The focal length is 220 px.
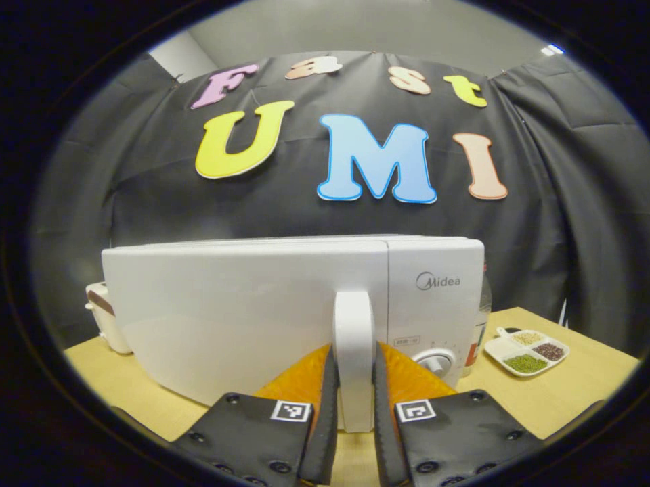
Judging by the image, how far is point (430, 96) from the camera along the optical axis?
0.653m

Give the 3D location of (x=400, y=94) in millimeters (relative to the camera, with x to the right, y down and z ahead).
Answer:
(282, -709, 652)

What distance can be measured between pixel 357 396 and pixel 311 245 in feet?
0.408

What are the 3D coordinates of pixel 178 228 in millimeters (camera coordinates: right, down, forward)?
(-499, -56, 609)

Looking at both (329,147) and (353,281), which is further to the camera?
(329,147)

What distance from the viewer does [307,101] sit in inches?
25.43

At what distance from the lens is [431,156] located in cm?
61.9

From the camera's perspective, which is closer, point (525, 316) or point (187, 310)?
point (187, 310)

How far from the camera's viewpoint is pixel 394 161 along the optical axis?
61.8 centimetres

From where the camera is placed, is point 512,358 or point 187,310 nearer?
point 187,310

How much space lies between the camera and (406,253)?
5.36 inches

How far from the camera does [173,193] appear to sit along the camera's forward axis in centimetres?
61.1

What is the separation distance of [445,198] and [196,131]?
3.197 feet

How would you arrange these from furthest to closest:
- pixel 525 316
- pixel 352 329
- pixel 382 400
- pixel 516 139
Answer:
1. pixel 516 139
2. pixel 525 316
3. pixel 352 329
4. pixel 382 400

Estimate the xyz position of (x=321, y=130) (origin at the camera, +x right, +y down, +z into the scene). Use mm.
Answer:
(-25, -429, 634)

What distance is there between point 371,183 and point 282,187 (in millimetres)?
264

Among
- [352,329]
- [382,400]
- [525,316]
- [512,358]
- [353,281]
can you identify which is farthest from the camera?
[525,316]

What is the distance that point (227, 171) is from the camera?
619 mm

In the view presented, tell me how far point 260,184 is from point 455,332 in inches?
25.00

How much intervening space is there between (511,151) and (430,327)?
3.206 ft

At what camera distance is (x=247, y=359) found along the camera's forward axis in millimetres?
152

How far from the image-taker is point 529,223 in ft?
1.740

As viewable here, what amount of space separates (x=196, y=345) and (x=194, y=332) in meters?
0.018
